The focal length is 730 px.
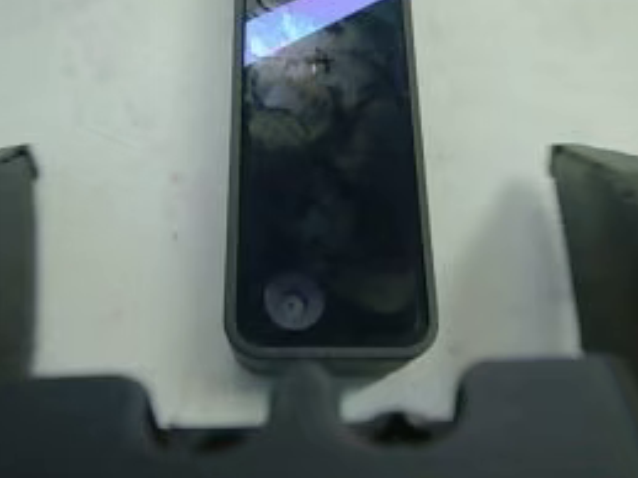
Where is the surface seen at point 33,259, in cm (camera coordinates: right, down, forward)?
(-4.3, 0.3, 11.1)

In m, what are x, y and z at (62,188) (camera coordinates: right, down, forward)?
(-0.041, -0.008, 0.118)

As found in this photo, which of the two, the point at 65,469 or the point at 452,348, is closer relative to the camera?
the point at 65,469

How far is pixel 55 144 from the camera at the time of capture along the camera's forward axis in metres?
0.12

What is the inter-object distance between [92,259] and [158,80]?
3.4 cm

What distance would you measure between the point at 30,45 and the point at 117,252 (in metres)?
0.04

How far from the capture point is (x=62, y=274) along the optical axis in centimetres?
11.3

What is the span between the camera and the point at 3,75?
12.4 centimetres

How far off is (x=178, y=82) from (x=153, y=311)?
0.04m

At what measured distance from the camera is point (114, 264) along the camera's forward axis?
0.11 metres

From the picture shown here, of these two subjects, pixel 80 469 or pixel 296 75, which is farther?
pixel 296 75

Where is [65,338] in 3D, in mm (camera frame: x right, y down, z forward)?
(-38, 15, 109)

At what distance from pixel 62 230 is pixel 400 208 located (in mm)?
53

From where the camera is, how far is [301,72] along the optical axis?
0.11 meters

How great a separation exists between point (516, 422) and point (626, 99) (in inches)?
3.84

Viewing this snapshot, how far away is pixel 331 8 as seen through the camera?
0.392ft

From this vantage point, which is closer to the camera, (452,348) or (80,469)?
(80,469)

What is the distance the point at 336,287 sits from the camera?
0.341 feet

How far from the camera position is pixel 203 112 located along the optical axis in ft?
0.41

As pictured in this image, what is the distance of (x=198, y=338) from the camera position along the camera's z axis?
111 millimetres
